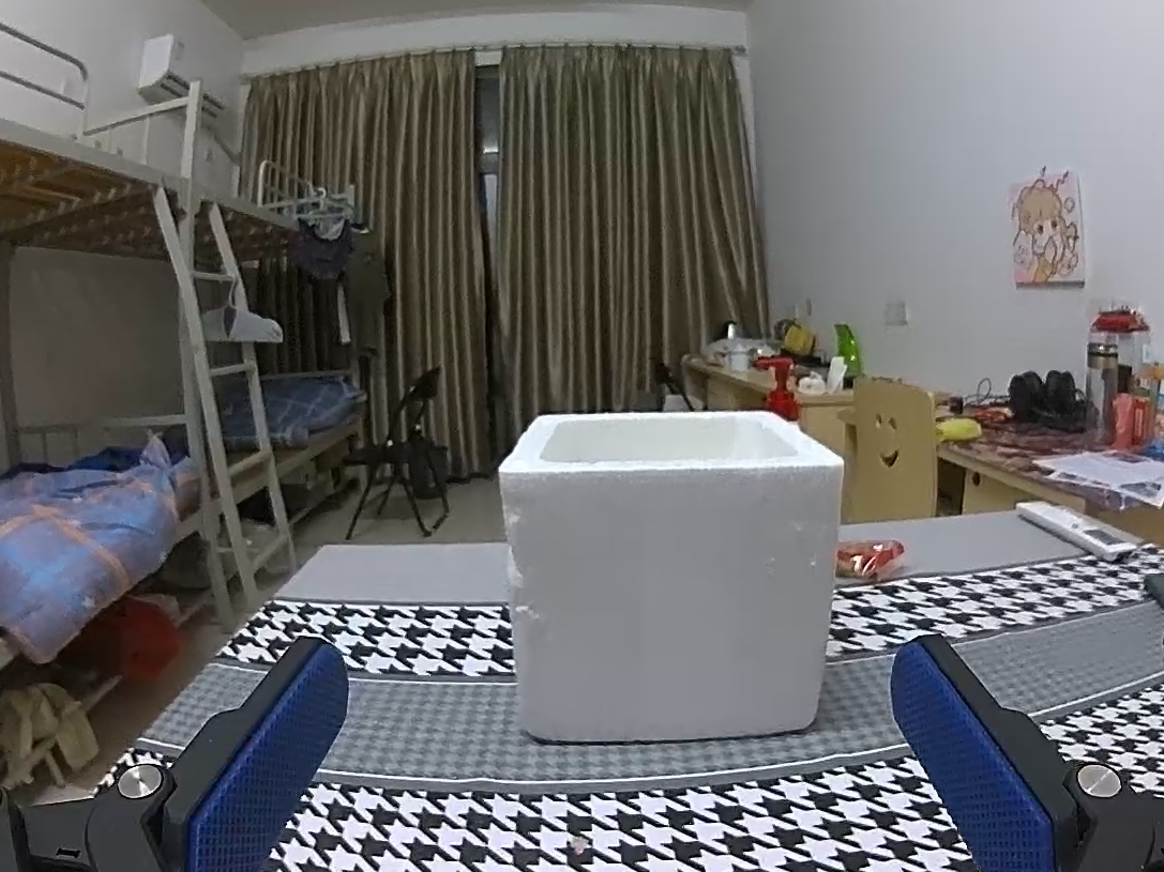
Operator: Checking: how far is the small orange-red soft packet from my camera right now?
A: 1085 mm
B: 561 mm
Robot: B
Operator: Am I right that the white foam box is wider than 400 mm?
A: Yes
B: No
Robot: B
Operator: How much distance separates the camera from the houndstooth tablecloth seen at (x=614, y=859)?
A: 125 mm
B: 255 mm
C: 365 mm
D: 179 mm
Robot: B
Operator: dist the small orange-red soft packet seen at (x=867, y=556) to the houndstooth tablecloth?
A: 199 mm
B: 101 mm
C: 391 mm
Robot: C
